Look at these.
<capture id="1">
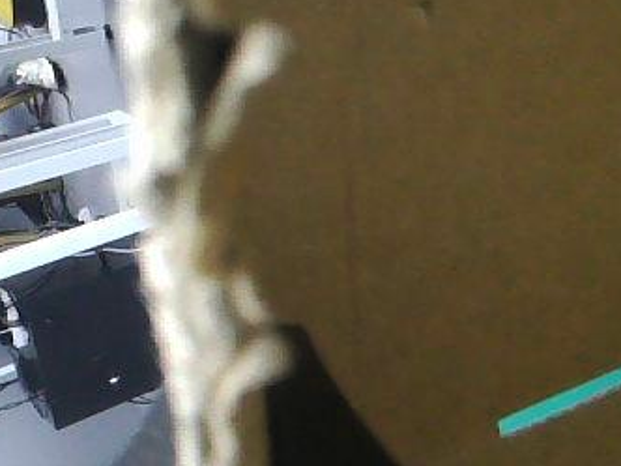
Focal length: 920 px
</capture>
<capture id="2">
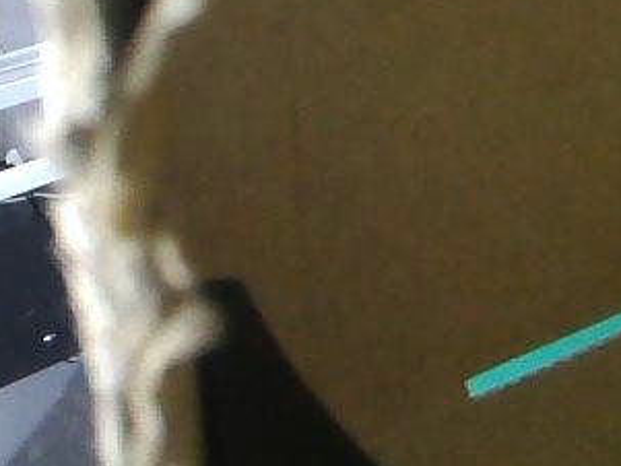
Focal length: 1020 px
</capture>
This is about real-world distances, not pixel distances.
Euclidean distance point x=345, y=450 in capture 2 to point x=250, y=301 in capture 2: 0.03 m
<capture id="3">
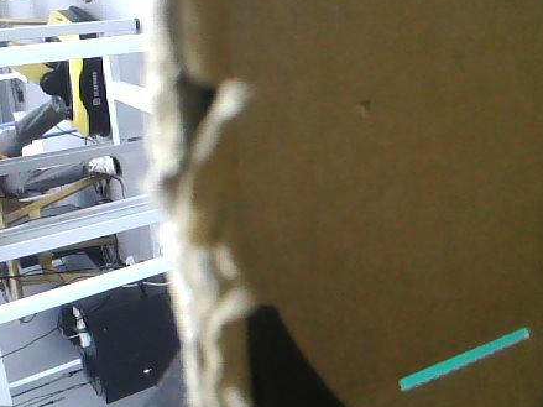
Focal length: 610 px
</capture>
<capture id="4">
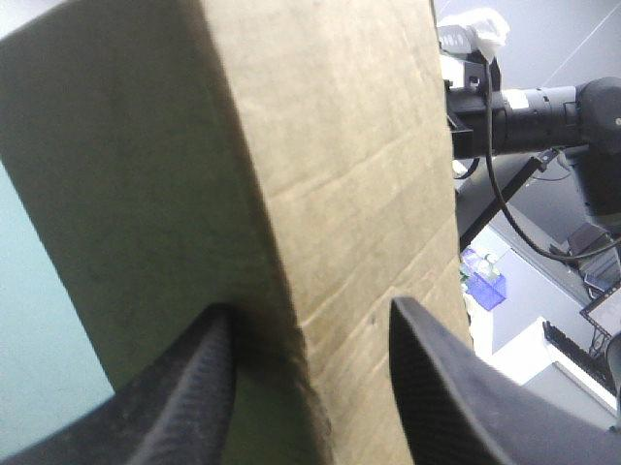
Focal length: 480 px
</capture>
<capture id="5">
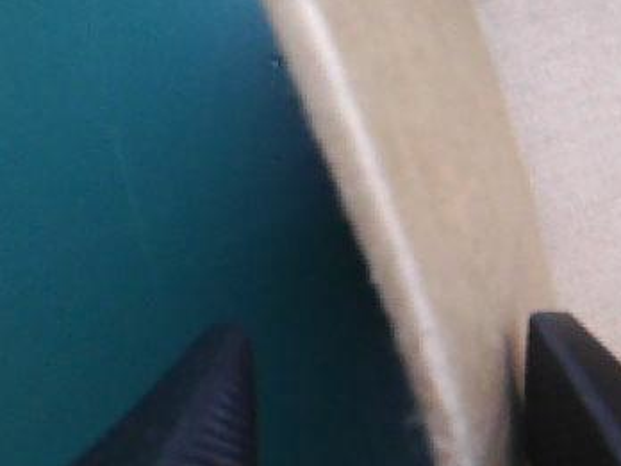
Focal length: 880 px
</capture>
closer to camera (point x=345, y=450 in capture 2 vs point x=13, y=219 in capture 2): point x=345, y=450 in capture 2
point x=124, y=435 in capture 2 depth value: 0.09 m
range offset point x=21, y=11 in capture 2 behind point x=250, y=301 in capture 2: 2.34 m
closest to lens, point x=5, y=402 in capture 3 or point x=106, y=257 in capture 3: point x=5, y=402 in capture 3
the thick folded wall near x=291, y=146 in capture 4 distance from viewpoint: 0.11 m
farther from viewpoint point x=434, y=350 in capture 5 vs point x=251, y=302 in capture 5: point x=251, y=302 in capture 5
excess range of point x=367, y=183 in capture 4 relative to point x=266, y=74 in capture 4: 0.04 m
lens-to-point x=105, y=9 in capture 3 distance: 2.42 m
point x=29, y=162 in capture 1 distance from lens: 1.64 m
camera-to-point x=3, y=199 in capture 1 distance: 2.75 m
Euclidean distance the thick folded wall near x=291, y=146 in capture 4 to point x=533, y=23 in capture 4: 2.42 m
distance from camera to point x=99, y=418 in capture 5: 0.21 m
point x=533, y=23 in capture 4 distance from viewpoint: 2.15 m
